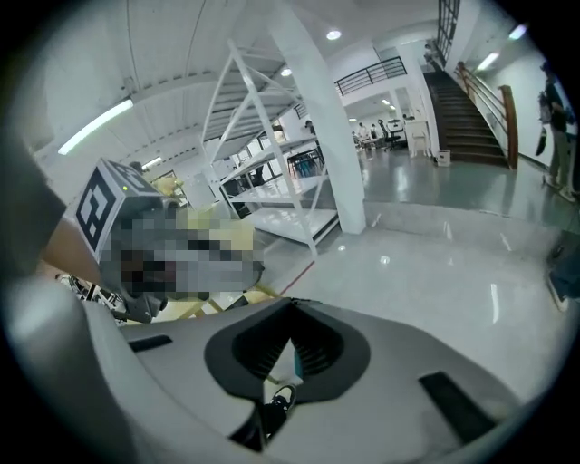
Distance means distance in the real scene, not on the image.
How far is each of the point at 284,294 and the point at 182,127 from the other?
4.358 m

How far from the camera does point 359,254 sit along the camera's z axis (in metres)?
1.117

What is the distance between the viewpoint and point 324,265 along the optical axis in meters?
1.153

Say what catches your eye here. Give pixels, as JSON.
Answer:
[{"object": "shoe", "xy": [277, 401]}]

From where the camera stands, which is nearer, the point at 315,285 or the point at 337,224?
the point at 315,285

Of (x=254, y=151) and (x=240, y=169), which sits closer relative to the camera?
(x=240, y=169)

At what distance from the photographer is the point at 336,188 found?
1.255 meters

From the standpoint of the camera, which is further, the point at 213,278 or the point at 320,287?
the point at 320,287

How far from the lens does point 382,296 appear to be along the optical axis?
2.356ft

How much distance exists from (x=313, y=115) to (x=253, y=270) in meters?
1.319

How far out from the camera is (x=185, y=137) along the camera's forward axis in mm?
2706

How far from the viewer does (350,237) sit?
135.1 cm

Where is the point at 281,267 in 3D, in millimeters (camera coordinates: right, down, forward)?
(-94, 406, 1337)

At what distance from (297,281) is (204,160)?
5.307 metres

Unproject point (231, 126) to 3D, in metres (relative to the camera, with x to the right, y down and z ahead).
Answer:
(-0.573, -0.979, 1.082)

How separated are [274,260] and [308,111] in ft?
4.935

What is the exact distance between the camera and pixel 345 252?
1.197 metres

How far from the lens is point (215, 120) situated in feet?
4.820
